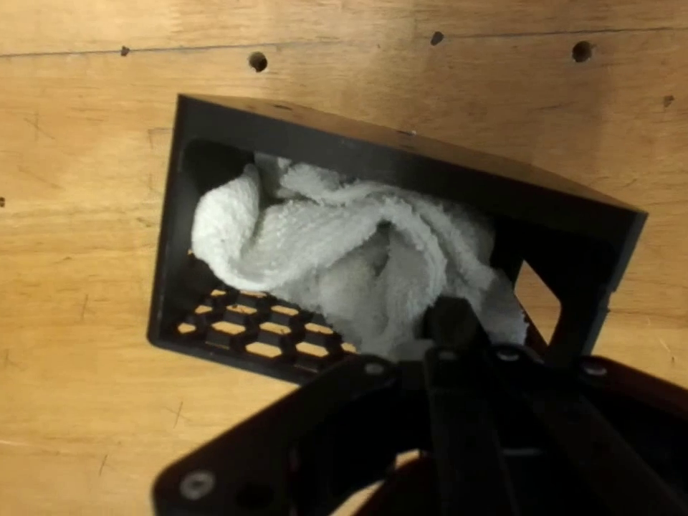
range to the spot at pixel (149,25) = 26.9 centimeters
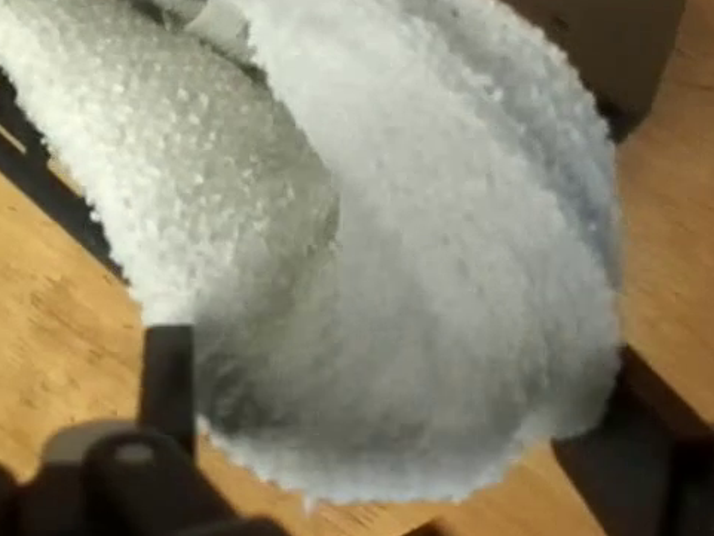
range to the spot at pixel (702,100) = 28.4 centimeters
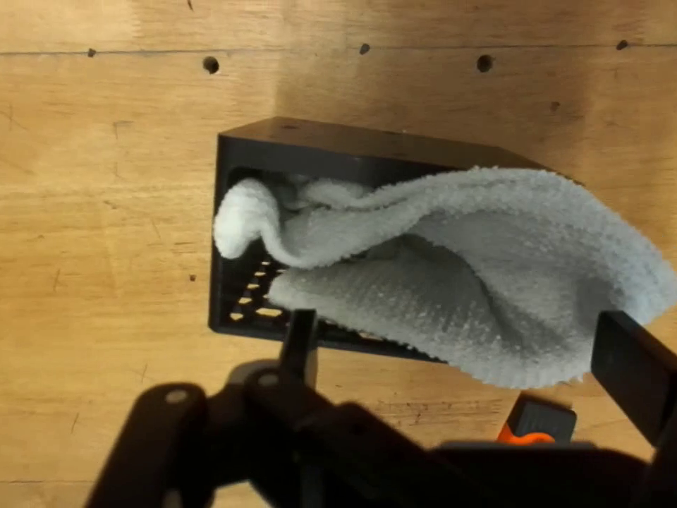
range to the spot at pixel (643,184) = 31.2 centimeters
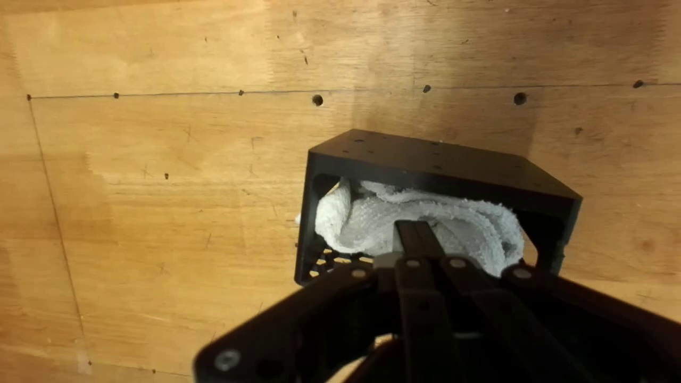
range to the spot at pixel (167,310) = 42.2 centimeters
